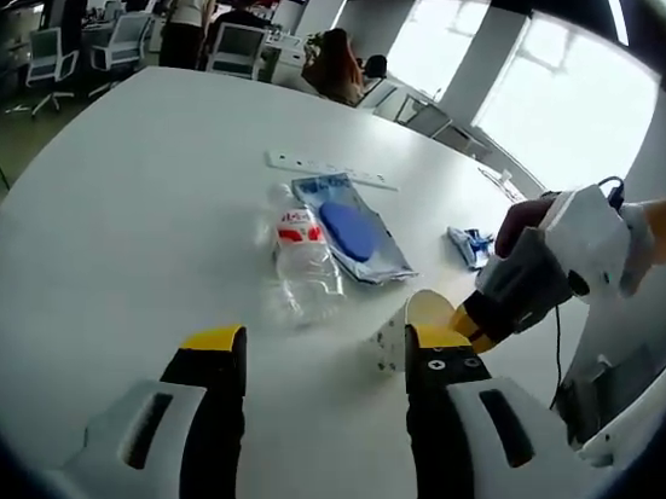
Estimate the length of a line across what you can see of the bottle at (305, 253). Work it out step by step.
Actual size ≈ 13.0 cm
Opposite edges: (305, 205), (307, 322)
Apparent size = √((307 - 305)² + (322 - 205)²) = 117 px
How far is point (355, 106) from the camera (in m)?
1.757
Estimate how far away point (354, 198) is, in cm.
42.5
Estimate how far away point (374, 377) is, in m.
0.217
